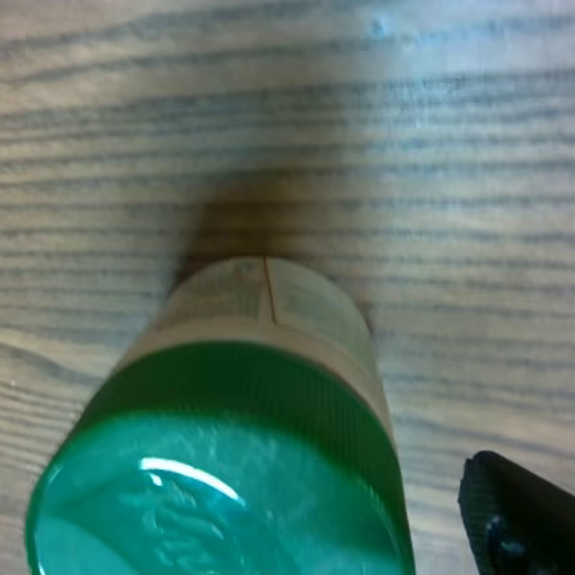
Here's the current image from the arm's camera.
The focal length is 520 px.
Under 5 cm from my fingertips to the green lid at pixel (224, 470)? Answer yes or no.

yes

